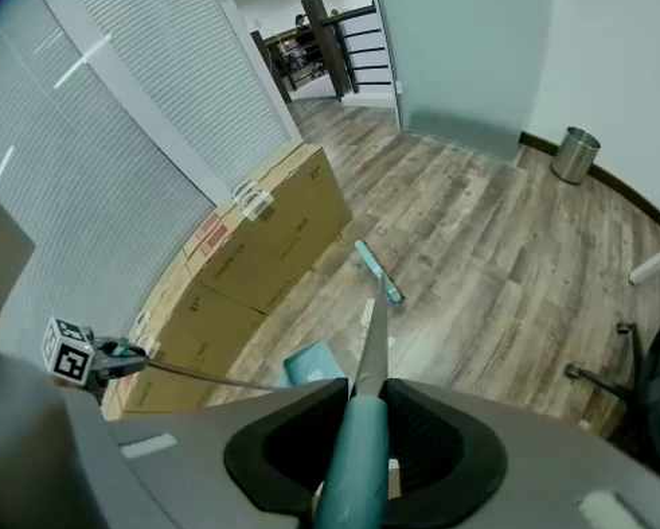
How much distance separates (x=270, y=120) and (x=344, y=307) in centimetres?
92.5

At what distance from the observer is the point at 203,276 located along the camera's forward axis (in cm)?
69.0

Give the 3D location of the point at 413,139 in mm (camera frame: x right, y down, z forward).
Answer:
(595, -972, 1337)

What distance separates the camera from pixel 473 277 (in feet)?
2.372

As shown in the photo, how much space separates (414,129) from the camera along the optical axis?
1.376 m

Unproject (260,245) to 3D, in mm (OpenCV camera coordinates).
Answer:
(-277, -75, 804)

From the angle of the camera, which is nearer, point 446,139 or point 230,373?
point 230,373

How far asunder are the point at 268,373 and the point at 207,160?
3.135ft

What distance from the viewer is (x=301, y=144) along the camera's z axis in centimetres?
84.7

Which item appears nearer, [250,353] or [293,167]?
[293,167]

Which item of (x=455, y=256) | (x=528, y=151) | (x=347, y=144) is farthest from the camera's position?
(x=347, y=144)

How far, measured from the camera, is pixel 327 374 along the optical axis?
2.515 feet

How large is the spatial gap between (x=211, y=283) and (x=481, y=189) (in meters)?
1.382

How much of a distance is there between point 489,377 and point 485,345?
0.409ft

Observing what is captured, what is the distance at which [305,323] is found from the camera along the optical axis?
92.9 cm

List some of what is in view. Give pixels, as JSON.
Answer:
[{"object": "metal bin", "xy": [577, 154]}]

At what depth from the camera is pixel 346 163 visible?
1.441 meters

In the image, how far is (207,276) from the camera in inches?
27.56
